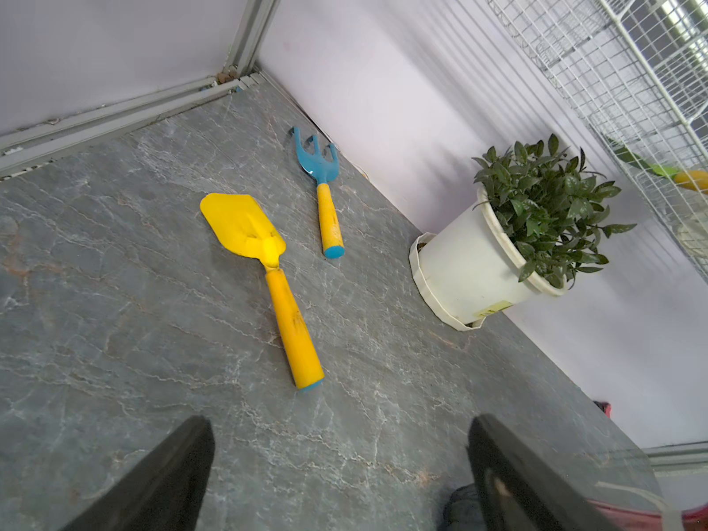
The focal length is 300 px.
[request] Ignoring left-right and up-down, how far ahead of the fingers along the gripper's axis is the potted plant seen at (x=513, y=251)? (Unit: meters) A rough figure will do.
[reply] approx. 0.25m
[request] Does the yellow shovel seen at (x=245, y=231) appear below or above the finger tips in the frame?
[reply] above
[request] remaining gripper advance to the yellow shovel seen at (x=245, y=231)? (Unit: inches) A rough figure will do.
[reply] approx. 8in
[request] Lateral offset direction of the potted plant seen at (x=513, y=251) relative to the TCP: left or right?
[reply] right
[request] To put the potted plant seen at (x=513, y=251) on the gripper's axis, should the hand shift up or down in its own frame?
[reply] down
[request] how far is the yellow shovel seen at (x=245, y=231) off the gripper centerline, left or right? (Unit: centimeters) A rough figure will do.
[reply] left: 8cm
